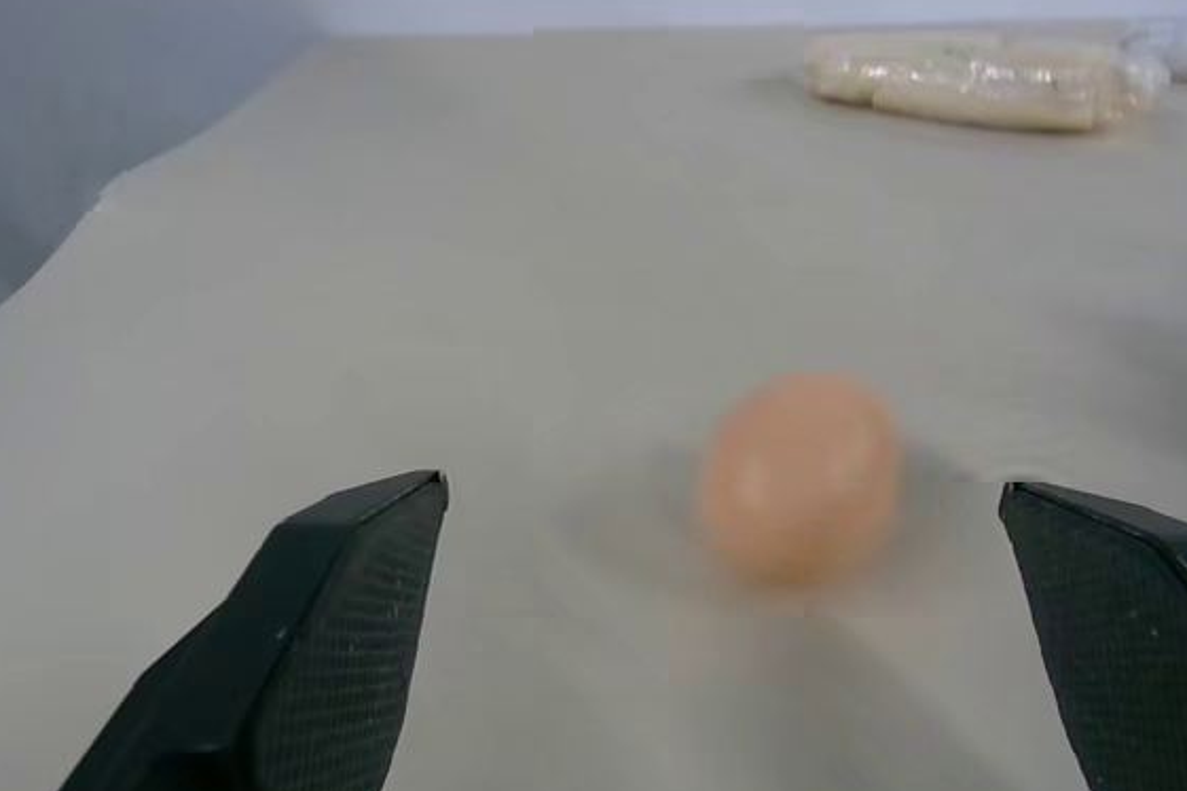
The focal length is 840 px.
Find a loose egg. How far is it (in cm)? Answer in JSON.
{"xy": [798, 476], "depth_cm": 15.7}
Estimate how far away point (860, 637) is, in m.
0.153
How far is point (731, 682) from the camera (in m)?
0.143
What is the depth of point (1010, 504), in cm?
10.3
